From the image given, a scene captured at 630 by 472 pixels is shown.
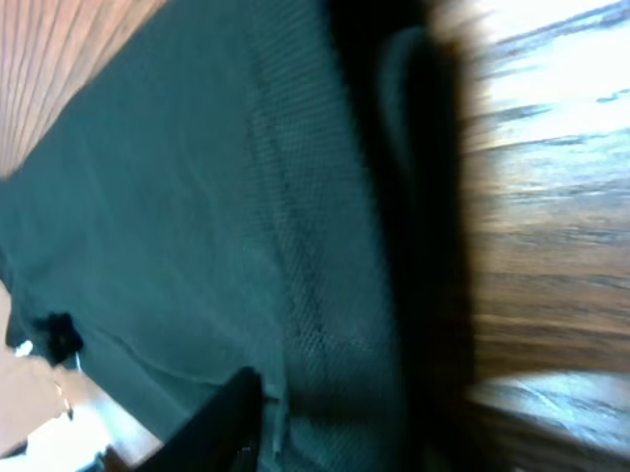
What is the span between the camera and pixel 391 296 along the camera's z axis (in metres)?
0.075

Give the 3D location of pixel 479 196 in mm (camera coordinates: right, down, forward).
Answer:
(26, -6, 66)

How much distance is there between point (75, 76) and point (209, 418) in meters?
0.158

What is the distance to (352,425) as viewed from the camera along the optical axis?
0.277ft

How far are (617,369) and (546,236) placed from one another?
2.2 cm

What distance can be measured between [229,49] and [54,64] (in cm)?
14.1

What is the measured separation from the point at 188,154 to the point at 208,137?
0.041 feet

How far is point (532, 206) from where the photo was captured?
0.061 meters

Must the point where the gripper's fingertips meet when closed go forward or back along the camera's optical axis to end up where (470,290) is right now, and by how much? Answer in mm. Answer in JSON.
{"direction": "back", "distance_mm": 21}

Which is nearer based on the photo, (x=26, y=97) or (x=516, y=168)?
(x=516, y=168)

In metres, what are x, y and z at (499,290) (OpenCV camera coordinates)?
(0.030, 0.009, 0.069)

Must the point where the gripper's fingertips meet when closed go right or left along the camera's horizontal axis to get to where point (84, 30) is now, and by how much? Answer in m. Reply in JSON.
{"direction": "left", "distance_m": 0.082}

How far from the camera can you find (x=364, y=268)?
0.075 m

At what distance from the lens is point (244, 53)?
0.080 m

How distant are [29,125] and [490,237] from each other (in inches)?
10.94

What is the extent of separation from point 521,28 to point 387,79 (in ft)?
0.065

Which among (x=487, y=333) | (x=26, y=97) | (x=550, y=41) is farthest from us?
(x=26, y=97)

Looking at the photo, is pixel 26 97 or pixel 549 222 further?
pixel 26 97

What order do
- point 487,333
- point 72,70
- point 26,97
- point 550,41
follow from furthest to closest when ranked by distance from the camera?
point 26,97, point 72,70, point 487,333, point 550,41

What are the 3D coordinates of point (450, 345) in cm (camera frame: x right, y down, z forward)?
(2.6, 2.1, 8.1)

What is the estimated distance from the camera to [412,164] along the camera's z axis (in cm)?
7.0

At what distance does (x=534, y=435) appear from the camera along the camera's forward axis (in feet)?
0.245

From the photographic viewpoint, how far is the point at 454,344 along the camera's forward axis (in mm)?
80

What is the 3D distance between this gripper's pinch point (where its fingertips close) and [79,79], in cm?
15.4

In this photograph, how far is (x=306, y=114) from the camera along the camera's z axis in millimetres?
73

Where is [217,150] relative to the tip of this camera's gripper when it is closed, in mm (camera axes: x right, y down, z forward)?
(-24, -54, 4)

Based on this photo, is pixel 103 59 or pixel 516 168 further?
pixel 103 59
